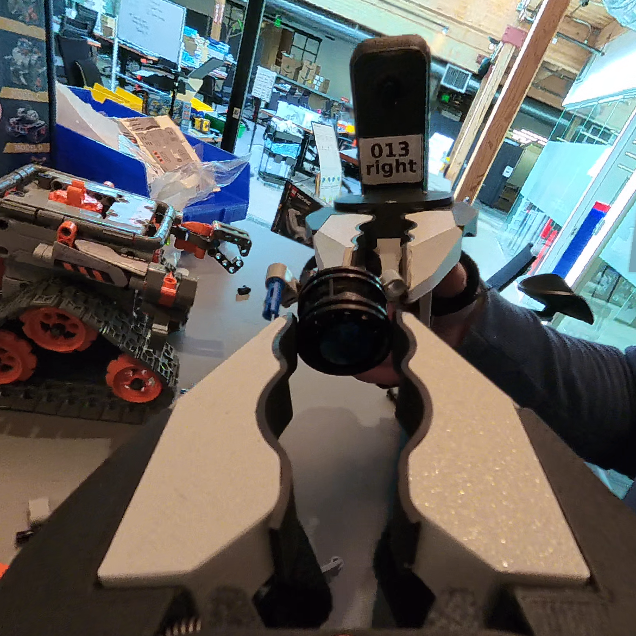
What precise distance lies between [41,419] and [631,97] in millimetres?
5897

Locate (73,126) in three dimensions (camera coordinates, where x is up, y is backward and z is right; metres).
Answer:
(0.192, -0.498, -0.251)

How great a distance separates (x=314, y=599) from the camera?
8.55 inches

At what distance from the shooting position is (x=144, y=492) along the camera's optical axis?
7.4cm

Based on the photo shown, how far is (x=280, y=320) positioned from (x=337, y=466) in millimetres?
220

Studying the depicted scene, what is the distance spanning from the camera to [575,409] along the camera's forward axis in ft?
1.169

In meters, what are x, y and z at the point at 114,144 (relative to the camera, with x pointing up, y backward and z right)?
(0.181, -0.511, -0.216)

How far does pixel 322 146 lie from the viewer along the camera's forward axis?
2.291m

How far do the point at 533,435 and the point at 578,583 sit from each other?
30 millimetres

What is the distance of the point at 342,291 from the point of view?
5.29 inches

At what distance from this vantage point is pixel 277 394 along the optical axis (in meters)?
0.101

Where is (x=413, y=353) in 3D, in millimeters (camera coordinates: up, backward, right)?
(-10, -110, 25)

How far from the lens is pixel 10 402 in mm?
278

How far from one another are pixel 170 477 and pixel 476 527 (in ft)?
0.172

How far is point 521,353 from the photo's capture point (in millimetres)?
336

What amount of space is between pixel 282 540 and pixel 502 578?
3.5 cm

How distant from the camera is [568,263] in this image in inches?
170.30
